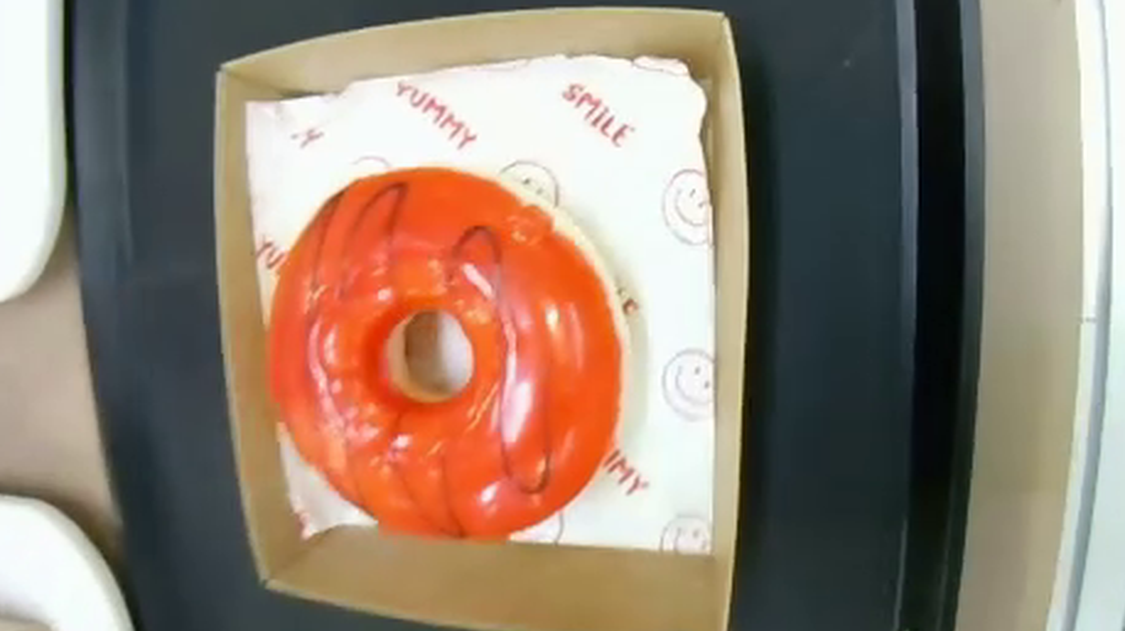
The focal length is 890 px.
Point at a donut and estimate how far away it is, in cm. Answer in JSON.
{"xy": [477, 462], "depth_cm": 21.0}
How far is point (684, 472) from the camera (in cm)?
23.0
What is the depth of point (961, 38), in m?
0.179
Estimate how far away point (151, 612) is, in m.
0.291
